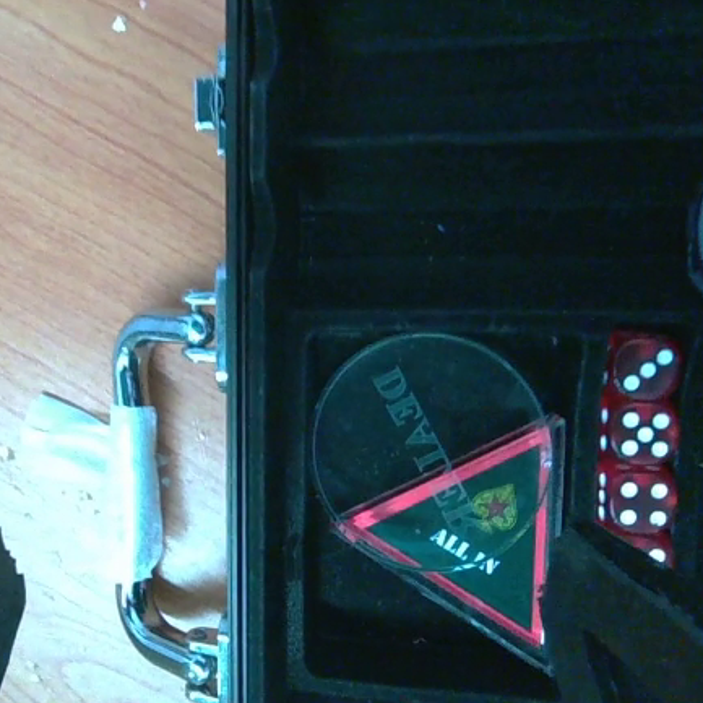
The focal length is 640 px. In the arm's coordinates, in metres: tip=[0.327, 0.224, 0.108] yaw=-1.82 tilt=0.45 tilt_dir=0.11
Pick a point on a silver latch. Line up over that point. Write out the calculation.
Silver latch: pixel (210, 88)
Spot straight below the gripper: (326, 444)
Error right in the image ≈ -0.029 m
Error up in the image ≈ 0.092 m
Image right, in the arm's axes = (cos(yaw), sin(yaw)) = (cos(-1.82), sin(-1.82)) = (-0.247, -0.969)
Image up, in the arm's axes = (-sin(yaw), cos(yaw)) = (0.969, -0.247)
Move = error right · image right + error up · image up = -0.029 · (-0.247, -0.969) + 0.092 · (0.969, -0.247) = (0.096, 0.005) m
New position = tip + move = (0.327, 0.224) + (0.096, 0.005) = (0.423, 0.229) m
Length of the move = √(0.096² + 0.005²) = 0.096 m
Lined up before moving (within 0.02 m)? 0.096 ≥ 0.02, so no
